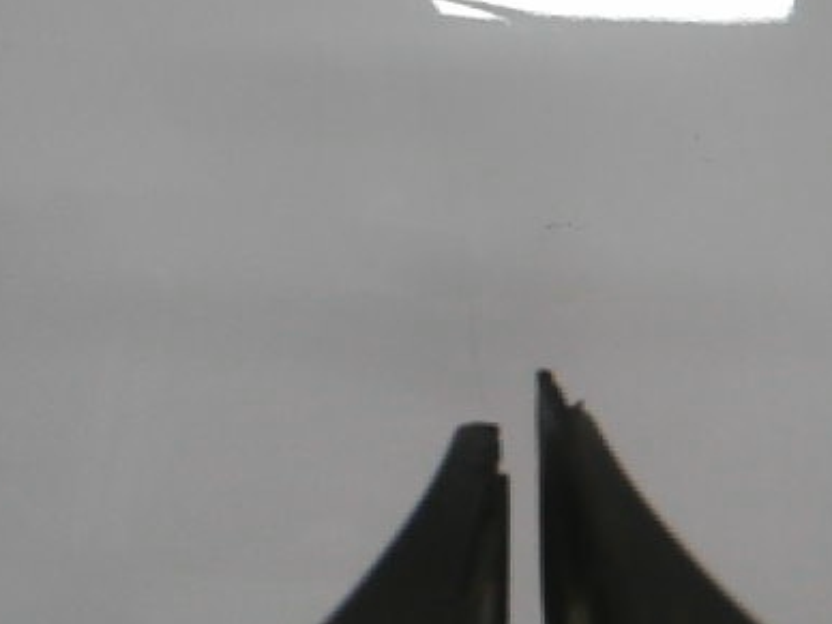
**Question:** Would a 43 cm advance of the TCP along its approach vector fall short of the whiteboard near (151, 254)? True or false?
**Answer:** false

**Question:** Is the whiteboard near (151, 254) further left than the gripper is? True or false?
**Answer:** true

